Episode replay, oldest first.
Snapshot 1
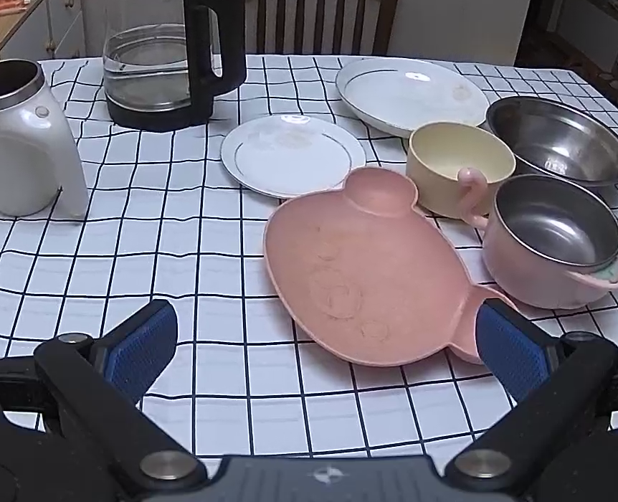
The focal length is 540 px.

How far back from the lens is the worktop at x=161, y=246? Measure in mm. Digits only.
467
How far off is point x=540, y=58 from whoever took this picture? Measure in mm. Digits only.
2726
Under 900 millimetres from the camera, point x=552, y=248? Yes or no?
yes
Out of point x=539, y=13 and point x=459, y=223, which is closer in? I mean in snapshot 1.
point x=459, y=223
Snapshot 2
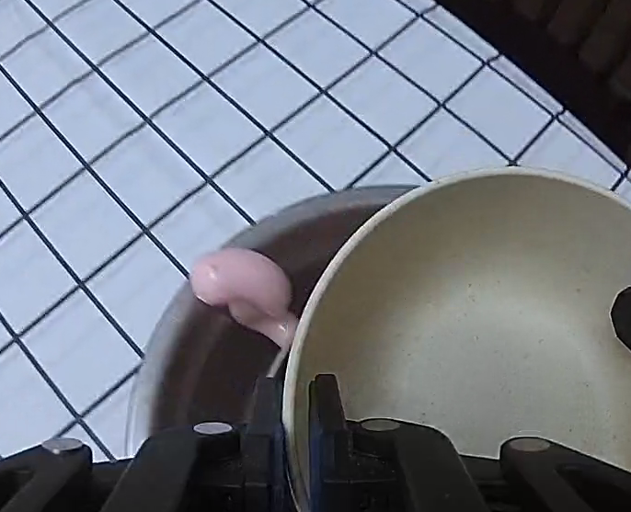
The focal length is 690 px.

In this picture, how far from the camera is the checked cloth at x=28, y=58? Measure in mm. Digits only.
342
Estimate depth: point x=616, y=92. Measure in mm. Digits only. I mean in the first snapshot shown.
2344
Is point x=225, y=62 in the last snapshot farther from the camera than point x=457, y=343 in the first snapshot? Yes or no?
no
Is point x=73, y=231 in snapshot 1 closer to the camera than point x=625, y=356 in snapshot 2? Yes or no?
no
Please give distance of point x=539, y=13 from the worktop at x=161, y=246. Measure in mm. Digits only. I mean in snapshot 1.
3321
